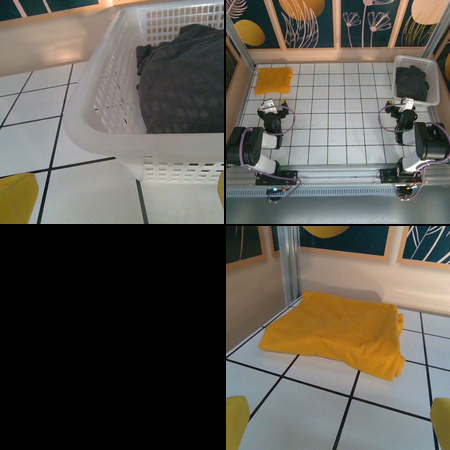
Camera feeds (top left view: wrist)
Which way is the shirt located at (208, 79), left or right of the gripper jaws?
Should be right.
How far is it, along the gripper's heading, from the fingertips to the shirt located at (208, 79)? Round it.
Approx. 13 centimeters.
